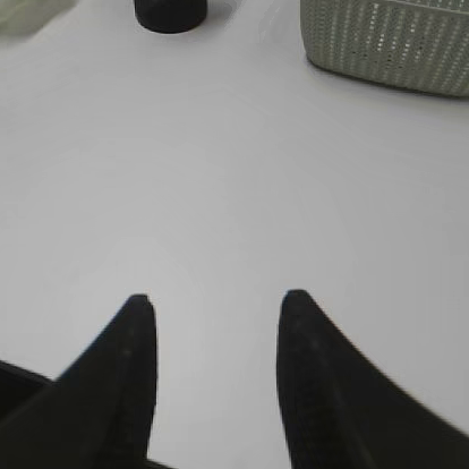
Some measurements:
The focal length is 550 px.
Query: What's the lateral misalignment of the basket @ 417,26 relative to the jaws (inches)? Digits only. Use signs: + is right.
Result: +6.6
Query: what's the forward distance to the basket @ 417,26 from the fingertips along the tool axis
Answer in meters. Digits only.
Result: 0.375
